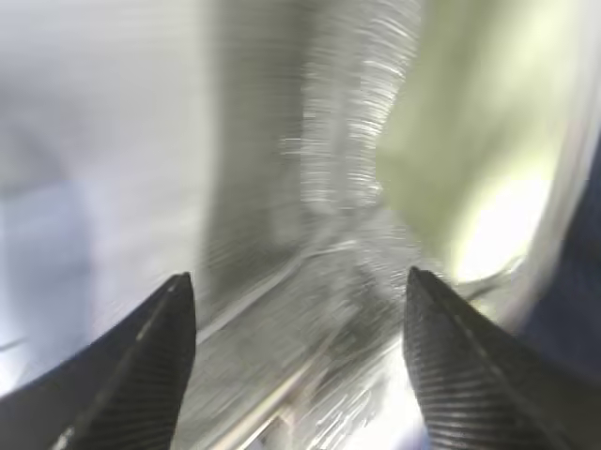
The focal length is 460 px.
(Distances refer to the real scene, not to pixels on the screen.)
how far between the point at x=62, y=381 and the point at x=545, y=401
Round it.
Answer:
Approx. 3 in
If I'm looking through this camera, how far away is the point at x=485, y=434? Round it.
Answer:
Approx. 3 in
Which of the two, the point at x=60, y=383 or the point at x=435, y=376, is further from the camera?
Answer:
The point at x=435, y=376
